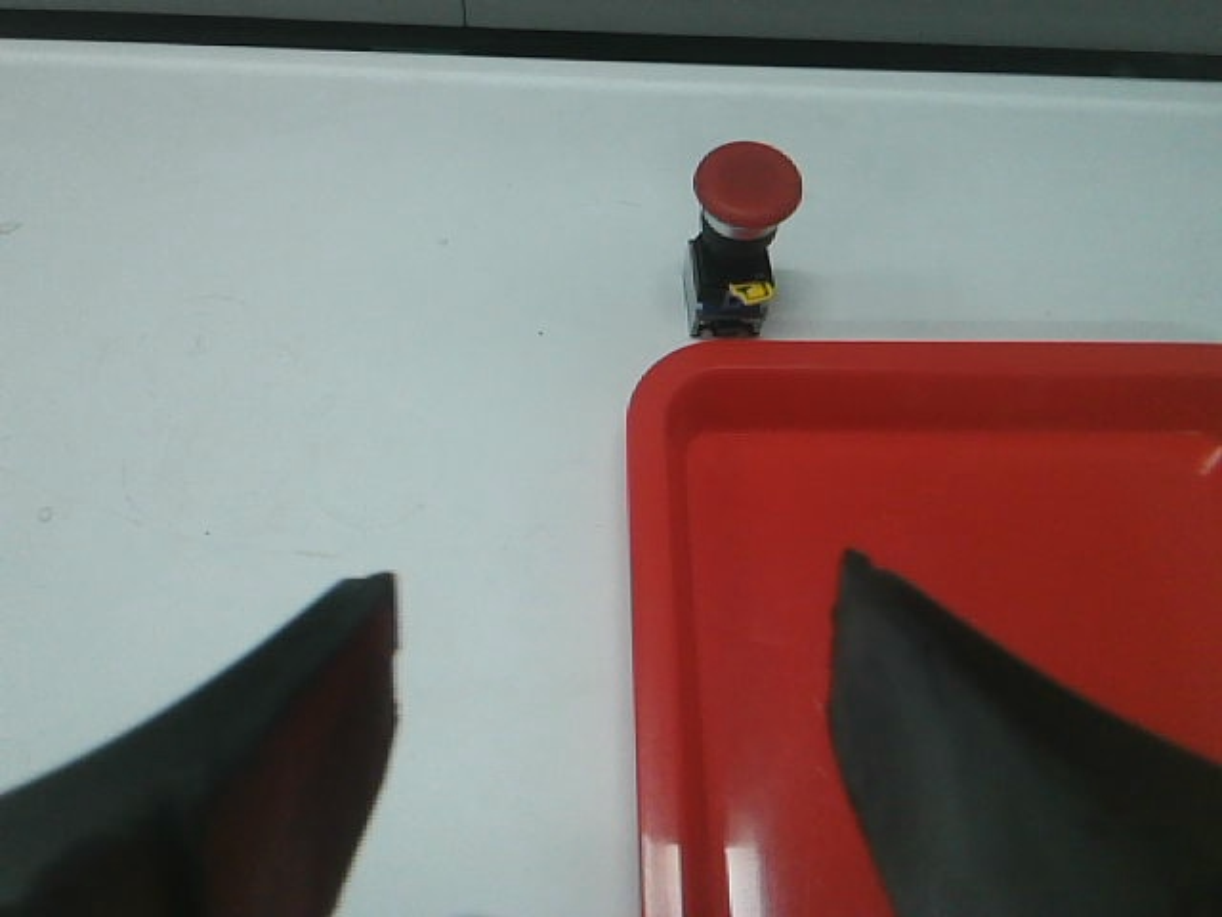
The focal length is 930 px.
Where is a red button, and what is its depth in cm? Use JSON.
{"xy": [749, 186], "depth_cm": 33.2}
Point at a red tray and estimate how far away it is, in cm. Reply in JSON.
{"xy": [1037, 482], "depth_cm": 36.2}
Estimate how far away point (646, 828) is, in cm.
27.1
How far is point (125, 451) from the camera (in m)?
0.353
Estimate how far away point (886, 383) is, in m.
0.351
